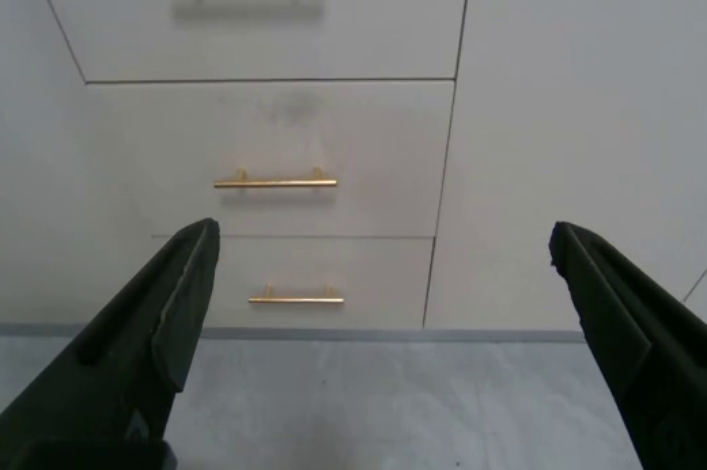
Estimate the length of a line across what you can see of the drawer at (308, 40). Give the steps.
Physical span ≈ 40.2 cm
Opposite edges: (68, 40), (458, 40)
Span in pixels = 458 - 68 = 390 px
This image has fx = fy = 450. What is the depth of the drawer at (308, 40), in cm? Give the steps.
Depth = focal length × physical span / span in pixels = 450 × 40.2 / 390 = 46.4 cm
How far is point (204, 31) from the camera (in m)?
0.447
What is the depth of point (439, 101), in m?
0.495
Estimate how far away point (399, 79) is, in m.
0.480
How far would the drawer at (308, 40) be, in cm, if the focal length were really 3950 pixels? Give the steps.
Depth = focal length × physical span / span in pixels = 3950 × 40.2 / 390 = 407.2 cm
